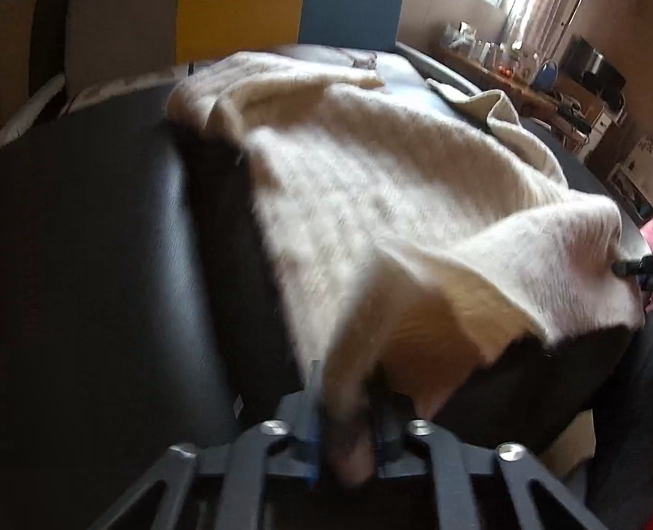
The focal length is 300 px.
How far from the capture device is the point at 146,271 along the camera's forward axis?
15.5 centimetres

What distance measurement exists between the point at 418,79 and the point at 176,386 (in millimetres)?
1015

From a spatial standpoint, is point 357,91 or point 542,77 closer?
point 357,91

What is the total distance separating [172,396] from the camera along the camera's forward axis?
0.117 m

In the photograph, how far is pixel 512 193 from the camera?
210mm

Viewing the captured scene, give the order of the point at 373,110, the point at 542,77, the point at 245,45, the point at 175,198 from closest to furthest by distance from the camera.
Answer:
the point at 175,198, the point at 373,110, the point at 245,45, the point at 542,77

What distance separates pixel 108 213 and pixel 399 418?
0.224 metres

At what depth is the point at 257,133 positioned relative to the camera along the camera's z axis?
0.707 feet

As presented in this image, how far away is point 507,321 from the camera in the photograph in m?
0.109

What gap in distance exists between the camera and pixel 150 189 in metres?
0.198

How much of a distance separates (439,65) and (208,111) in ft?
2.998

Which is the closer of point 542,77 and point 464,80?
point 464,80

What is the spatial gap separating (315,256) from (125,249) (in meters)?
0.123

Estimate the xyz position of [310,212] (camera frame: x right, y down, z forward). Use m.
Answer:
(-0.010, -0.031, 0.179)

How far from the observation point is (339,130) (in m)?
0.239

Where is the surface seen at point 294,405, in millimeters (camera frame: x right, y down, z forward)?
(-11, 46, 92)

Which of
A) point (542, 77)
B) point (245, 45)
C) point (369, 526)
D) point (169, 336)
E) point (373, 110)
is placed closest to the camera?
point (369, 526)

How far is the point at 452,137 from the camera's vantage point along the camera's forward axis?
22.3 centimetres

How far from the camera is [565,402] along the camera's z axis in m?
0.129

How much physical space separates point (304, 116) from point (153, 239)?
0.535 ft

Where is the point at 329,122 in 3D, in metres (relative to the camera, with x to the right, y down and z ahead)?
(0.001, -0.123, 0.243)

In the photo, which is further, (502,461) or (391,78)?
(391,78)

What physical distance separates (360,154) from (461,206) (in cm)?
8.8
